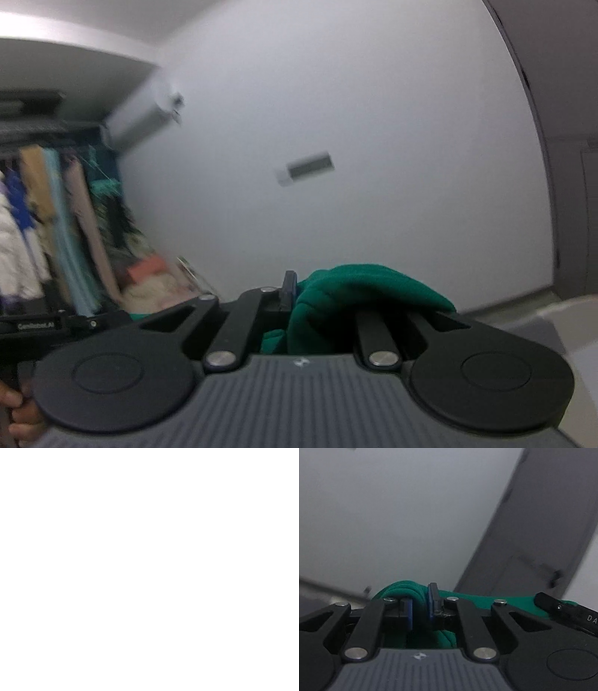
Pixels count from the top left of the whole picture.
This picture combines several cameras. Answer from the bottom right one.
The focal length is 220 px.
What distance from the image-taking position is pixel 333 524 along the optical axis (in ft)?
4.51

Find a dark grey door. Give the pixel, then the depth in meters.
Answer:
(561,506), 1.428 meters

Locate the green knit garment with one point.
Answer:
[402,589]

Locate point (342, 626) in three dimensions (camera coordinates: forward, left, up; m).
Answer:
(0.082, 0.044, -0.025)

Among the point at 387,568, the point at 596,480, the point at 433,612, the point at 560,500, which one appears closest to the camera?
the point at 433,612

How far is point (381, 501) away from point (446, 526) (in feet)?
1.93

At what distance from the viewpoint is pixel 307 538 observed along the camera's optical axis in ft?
4.36

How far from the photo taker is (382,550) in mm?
1654

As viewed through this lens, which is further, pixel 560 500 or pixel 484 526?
pixel 484 526

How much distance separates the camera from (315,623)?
0.08m

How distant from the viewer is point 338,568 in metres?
1.55

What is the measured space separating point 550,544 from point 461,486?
2.799 ft

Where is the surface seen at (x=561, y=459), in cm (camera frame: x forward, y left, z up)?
(145.5, -96.4, 85.0)

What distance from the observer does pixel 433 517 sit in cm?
172.5

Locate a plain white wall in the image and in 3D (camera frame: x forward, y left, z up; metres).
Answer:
[392, 485], at (1.448, 0.400, 0.600)

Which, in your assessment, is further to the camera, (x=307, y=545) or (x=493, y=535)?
(x=493, y=535)

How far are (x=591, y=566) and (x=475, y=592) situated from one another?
42.28 inches

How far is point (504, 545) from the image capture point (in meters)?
1.84

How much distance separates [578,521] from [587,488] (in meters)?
0.27

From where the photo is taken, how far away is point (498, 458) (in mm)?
1740
